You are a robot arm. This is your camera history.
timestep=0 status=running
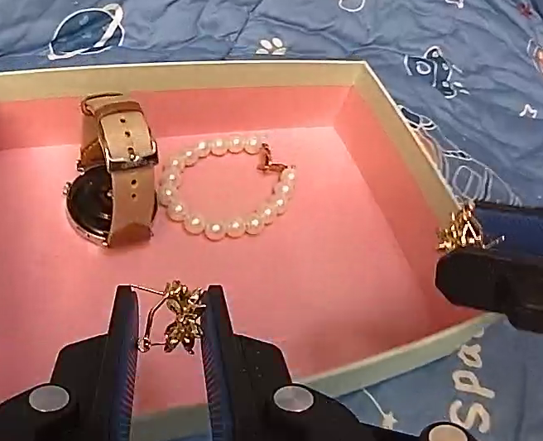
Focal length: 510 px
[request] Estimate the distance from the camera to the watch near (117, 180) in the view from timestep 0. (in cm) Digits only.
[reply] 17.4
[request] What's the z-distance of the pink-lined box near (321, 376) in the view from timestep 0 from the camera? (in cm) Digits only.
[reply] 15.2
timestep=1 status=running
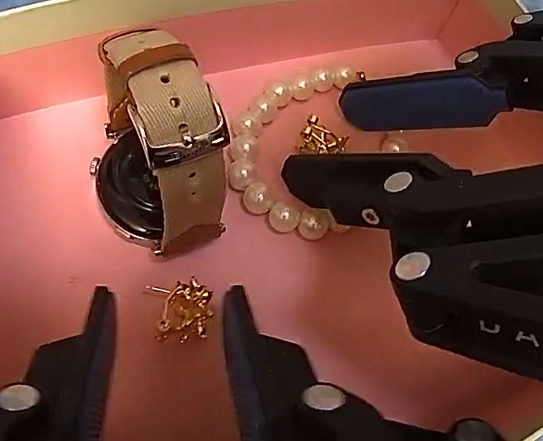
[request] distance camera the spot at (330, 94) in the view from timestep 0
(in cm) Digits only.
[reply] 27.2
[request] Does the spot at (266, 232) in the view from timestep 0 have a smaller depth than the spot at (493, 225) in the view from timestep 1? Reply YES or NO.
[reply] NO
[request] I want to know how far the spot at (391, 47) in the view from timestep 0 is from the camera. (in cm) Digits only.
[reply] 36.9
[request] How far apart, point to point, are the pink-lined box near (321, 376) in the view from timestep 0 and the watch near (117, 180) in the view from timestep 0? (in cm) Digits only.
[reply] 9.7
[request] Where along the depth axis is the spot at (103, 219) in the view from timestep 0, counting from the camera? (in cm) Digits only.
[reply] 20.4
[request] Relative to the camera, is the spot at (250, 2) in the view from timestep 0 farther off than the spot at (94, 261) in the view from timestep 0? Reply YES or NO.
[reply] YES
